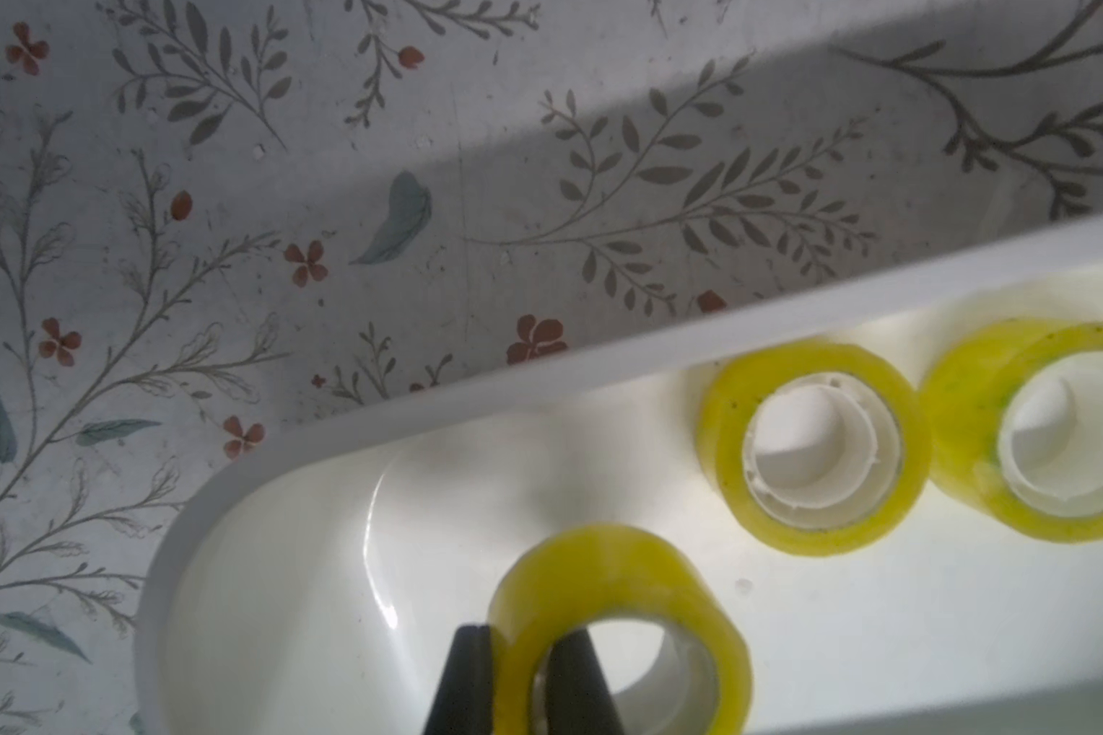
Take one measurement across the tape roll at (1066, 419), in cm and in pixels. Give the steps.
Real size: about 4.9 cm
Opposite edges: (1060, 319), (1060, 541)
Size in pixels = 541 - 319 = 222 px
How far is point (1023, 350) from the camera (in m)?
0.109
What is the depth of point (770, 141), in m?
0.121
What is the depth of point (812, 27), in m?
0.116
